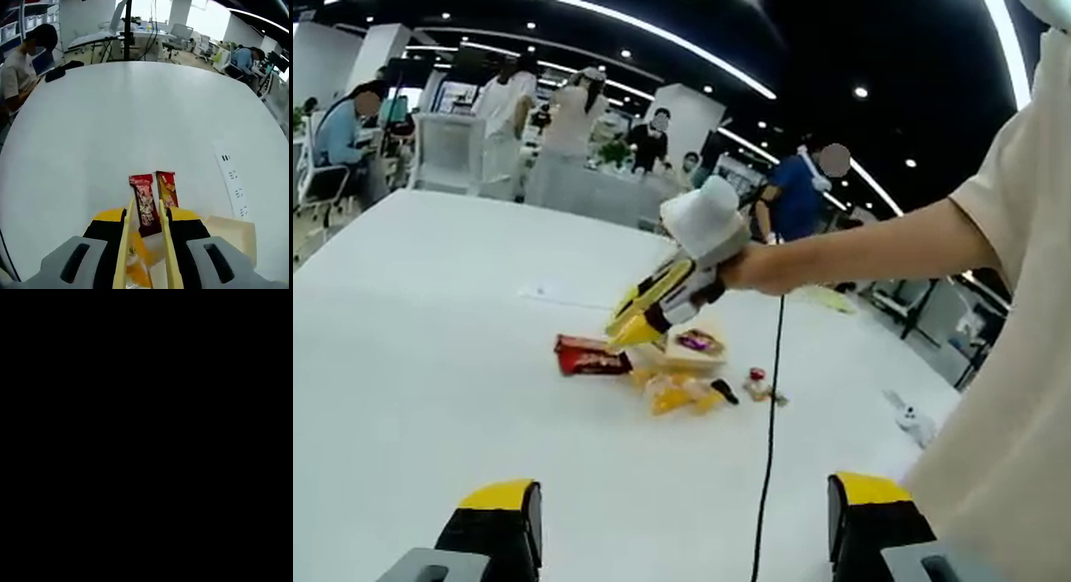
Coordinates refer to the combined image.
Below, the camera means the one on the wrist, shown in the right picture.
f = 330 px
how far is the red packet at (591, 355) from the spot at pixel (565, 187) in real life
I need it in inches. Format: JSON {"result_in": 35.5}
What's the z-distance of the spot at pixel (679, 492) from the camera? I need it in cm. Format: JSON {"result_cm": 27.8}
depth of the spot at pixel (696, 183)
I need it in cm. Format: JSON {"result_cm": 404.4}
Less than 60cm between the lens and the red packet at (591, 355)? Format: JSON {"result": true}
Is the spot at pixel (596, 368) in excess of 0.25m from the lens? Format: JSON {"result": true}
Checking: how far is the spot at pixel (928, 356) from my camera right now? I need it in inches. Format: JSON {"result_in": 156.6}
